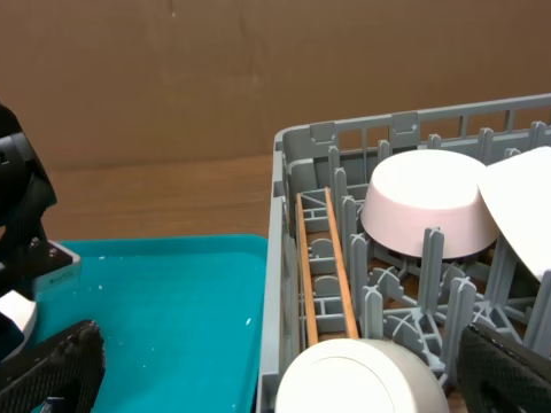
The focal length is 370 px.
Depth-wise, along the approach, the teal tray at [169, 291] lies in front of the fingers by 23 cm.
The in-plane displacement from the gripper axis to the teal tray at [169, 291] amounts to 11 cm to the left and 16 cm down.
